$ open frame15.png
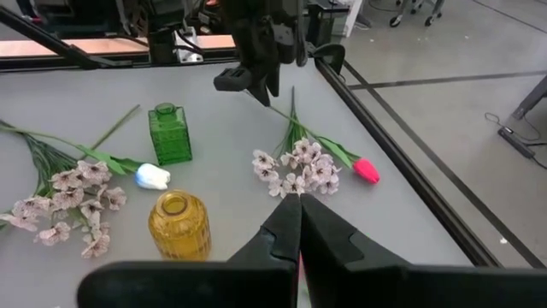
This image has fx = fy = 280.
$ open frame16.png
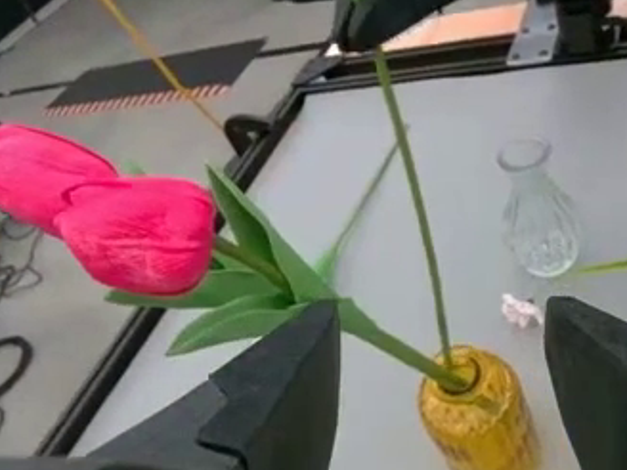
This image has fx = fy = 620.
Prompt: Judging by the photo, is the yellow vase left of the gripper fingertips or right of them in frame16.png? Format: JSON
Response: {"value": "right"}

